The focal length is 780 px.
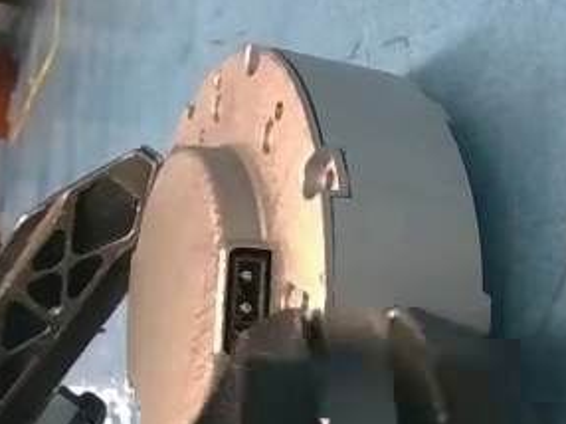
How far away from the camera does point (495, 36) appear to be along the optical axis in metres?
0.138

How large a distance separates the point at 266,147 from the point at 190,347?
34 mm

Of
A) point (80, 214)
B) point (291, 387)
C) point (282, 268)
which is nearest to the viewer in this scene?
point (291, 387)

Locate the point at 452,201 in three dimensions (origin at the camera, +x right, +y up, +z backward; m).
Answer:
(0.025, 0.001, -0.116)

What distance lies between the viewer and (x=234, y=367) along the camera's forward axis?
0.079 meters

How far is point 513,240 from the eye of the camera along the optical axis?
126mm

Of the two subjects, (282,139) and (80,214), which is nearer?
(282,139)

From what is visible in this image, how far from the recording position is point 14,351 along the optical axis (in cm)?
17.2

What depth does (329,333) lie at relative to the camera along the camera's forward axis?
10.0cm

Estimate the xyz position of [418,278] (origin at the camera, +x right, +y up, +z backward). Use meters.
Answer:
(0.019, -0.009, -0.109)

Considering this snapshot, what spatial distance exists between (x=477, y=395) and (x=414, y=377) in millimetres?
11

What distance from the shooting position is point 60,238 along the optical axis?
168mm

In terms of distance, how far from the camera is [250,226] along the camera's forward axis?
0.397 feet

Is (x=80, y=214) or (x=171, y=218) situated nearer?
(x=171, y=218)

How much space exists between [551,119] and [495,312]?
0.032 m

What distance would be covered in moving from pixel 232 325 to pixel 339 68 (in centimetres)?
4.6

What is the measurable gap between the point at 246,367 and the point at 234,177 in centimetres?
5.3

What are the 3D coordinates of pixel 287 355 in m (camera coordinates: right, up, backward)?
(0.000, -0.015, -0.081)

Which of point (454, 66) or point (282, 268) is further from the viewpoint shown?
point (454, 66)

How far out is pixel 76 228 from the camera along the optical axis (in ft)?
0.555

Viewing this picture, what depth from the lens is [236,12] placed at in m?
0.272

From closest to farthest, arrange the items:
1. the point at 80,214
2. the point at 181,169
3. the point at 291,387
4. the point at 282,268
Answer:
the point at 291,387 → the point at 282,268 → the point at 181,169 → the point at 80,214

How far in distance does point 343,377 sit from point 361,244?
0.059 ft
